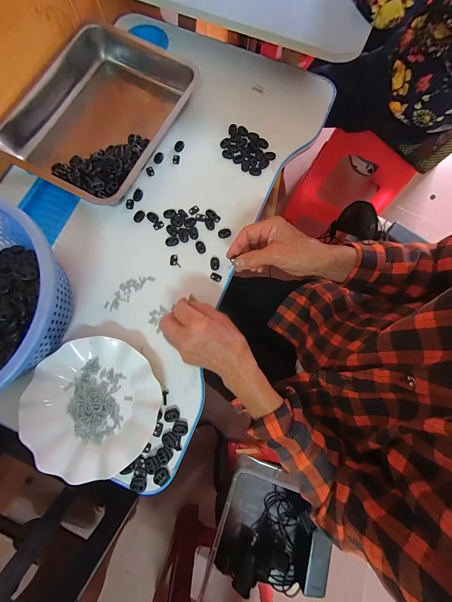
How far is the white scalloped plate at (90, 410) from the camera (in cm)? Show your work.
Endpoints: (90, 337), (90, 482)
Real span ~ 20.4 cm
Span in the image = 482 - 337 = 145 px
Focal length ~ 240 px
Depth = focal length * real span / span in the image = 240 * 20.4 / 145 = 33.8 cm
